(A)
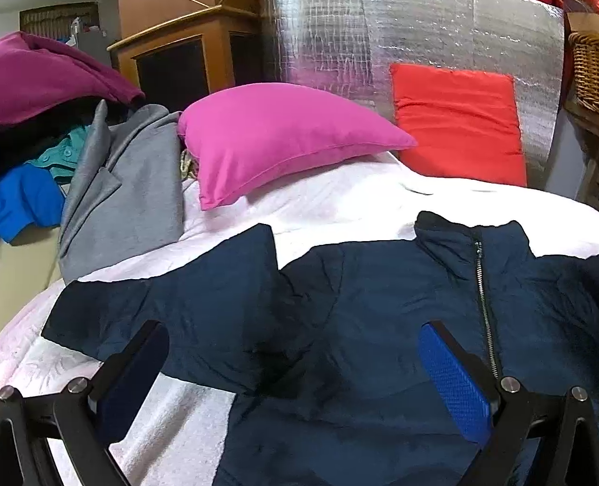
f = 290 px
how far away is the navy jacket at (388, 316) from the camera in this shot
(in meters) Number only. 0.298
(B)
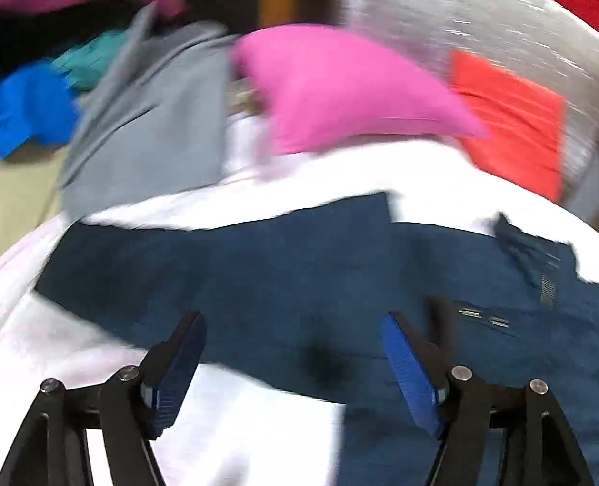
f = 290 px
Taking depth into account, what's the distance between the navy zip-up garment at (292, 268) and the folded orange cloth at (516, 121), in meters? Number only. 0.780
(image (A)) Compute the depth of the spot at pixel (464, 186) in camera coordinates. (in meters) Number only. 0.562
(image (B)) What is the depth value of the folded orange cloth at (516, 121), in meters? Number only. 0.577
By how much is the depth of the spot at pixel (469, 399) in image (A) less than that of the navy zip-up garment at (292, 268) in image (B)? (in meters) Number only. 0.142
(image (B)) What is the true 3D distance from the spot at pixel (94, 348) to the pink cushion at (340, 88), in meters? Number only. 0.379
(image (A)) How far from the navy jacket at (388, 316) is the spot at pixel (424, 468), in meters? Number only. 0.168
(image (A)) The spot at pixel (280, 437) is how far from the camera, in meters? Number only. 0.199
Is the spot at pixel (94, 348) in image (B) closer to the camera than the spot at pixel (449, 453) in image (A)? no
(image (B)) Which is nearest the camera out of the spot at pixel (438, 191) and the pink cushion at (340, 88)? pink cushion at (340, 88)
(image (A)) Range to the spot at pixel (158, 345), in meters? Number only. 0.096
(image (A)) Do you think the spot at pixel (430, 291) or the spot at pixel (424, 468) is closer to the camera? spot at pixel (424, 468)
